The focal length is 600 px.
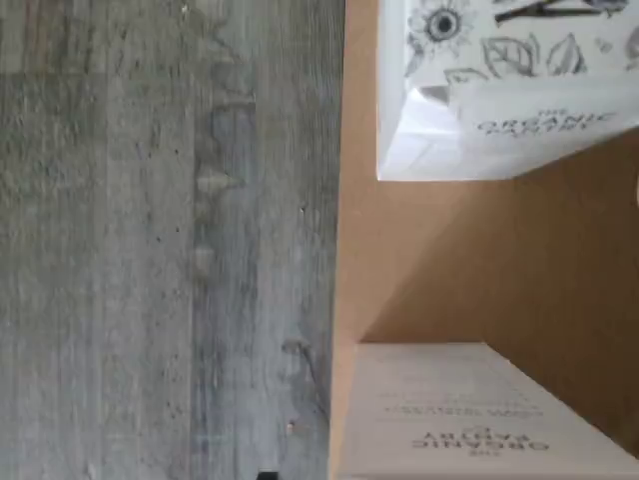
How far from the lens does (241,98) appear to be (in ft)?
1.232

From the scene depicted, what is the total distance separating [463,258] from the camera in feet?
0.984

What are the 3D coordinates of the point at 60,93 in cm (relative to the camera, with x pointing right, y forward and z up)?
(-16.7, 37.8, 9.8)

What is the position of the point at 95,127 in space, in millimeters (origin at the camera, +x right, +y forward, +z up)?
(-145, 377, 77)

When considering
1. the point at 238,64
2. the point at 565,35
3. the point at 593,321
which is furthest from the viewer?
the point at 238,64

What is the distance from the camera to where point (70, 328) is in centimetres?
37.9

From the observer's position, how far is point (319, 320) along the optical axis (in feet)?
1.233

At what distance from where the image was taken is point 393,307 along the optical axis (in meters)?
0.302

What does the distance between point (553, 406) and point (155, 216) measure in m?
0.276

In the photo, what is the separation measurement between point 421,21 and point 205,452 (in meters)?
0.324

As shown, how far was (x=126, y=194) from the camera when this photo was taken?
377 millimetres

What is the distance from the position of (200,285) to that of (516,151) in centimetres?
24.4

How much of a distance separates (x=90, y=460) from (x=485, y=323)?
259 mm

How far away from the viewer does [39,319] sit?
1.246 feet

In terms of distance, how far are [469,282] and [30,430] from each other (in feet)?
0.942

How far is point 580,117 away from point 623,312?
0.632ft

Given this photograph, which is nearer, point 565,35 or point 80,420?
point 565,35

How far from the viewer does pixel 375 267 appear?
0.995 ft

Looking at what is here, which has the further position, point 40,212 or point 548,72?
point 40,212

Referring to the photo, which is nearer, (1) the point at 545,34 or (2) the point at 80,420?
(1) the point at 545,34

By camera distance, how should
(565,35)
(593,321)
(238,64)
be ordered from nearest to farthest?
1. (565,35)
2. (593,321)
3. (238,64)

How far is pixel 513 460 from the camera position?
0.419ft

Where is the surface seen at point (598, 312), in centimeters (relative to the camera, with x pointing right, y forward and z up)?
(13.2, 29.6, -3.0)
